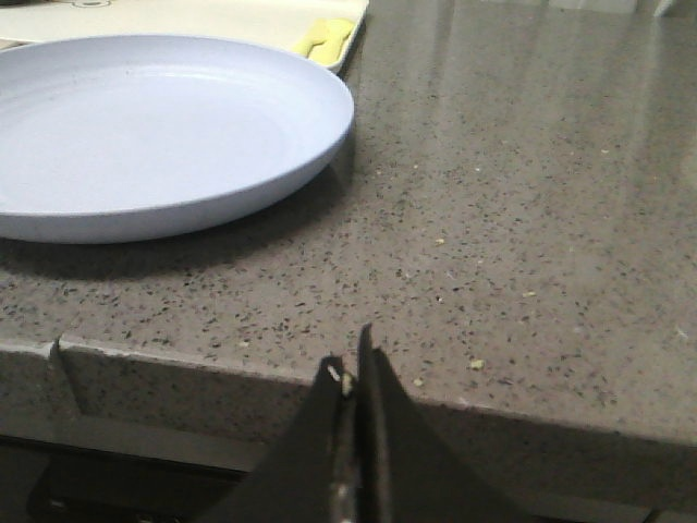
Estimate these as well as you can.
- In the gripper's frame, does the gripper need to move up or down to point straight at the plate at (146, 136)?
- up
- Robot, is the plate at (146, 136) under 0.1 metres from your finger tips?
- no
